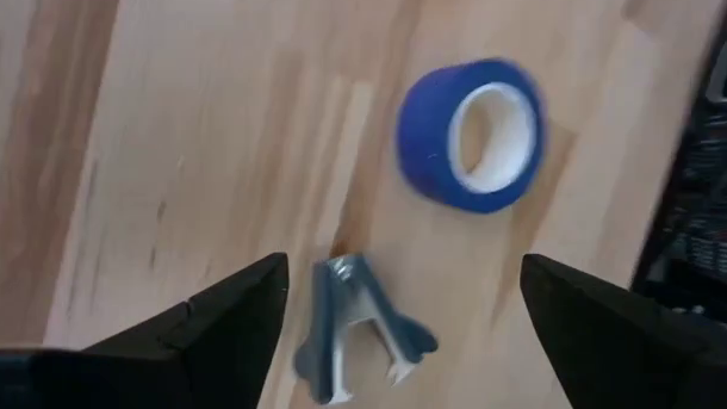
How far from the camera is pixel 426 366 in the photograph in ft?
0.653

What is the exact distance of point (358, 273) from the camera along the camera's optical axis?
15.3cm

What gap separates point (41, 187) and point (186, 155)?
41 millimetres

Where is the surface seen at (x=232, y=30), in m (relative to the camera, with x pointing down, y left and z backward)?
(-0.057, 0.043, -0.128)

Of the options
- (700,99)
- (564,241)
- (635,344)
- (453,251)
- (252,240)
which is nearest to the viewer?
(635,344)

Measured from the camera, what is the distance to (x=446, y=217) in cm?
18.5

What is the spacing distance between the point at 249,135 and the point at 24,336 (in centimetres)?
9.4

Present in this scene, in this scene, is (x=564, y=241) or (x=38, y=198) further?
(x=564, y=241)

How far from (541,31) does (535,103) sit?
0.053m

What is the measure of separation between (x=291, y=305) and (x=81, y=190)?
0.272 feet

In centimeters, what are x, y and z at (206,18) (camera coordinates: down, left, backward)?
(-5.9, 5.0, -12.4)

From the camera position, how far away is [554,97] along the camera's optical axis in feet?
0.663

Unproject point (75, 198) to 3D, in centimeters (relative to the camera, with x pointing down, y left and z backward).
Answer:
(-0.2, 8.8, -11.8)

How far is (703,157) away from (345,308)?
0.282 m

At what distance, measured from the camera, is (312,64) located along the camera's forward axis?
0.467 ft

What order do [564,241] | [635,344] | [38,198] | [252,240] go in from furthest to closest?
[564,241], [252,240], [38,198], [635,344]

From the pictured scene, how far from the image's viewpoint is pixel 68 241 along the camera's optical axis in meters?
0.119

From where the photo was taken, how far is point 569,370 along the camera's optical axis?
3.26 inches

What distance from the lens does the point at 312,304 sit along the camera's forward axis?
161 millimetres

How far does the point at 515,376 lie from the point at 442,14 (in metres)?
0.209

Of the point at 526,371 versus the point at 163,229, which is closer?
the point at 163,229

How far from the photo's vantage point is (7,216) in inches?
4.39

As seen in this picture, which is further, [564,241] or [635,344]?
[564,241]
